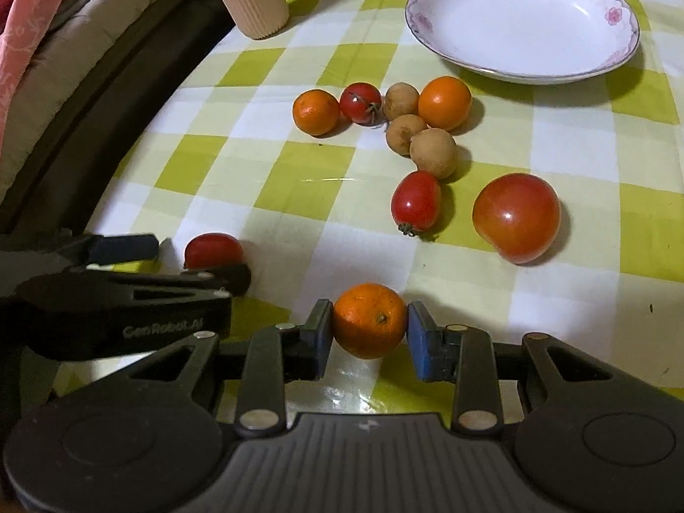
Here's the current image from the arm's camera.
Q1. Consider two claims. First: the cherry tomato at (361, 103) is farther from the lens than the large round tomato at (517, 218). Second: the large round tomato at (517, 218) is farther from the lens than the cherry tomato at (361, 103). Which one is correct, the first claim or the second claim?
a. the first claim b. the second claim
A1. a.

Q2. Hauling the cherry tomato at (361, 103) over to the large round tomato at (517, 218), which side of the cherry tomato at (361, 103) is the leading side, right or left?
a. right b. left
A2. a.

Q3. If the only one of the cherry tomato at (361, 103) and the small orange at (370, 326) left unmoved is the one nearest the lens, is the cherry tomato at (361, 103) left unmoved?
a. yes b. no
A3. b.

